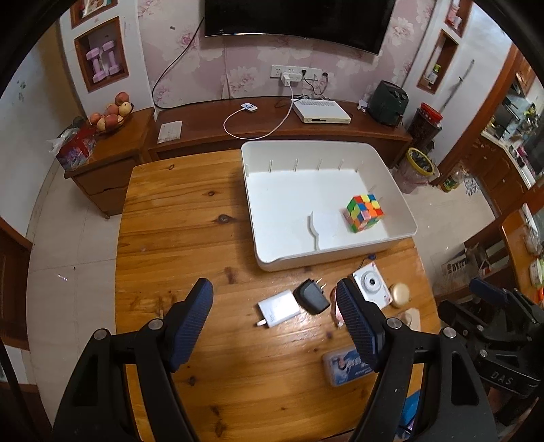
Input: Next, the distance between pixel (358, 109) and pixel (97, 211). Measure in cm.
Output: 195.3 centimetres
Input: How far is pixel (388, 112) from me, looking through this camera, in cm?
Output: 109.3 centimetres
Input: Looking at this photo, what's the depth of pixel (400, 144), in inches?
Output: 49.0 inches
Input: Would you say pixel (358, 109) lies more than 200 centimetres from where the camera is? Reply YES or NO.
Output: NO
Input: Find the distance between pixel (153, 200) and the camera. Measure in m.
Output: 0.388 metres
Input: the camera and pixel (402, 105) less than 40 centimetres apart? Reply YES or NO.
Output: NO
